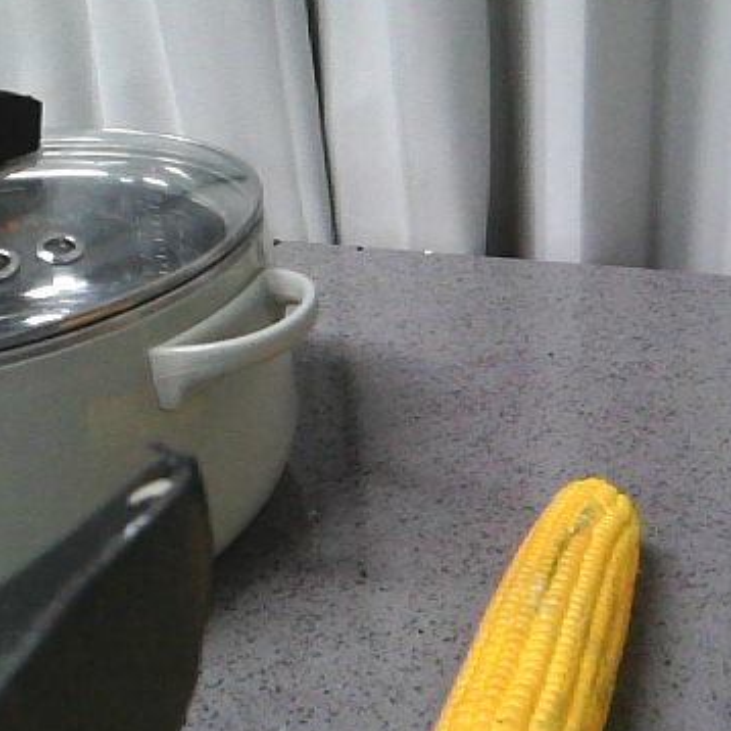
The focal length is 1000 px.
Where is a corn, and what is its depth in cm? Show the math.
Position in the image: (533, 689)
Edges: (490, 606), (618, 662)
Size in pixels = √((618 - 490)² + (662 - 606)²) = 140 px
True size ≈ 4.6 cm
Depth = focal length · true size / size in pixels = 1000 · 4.6 / 140 = 32.9 cm
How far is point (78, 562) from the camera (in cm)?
9.0
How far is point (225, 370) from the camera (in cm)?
35.2
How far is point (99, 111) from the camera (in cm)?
78.0
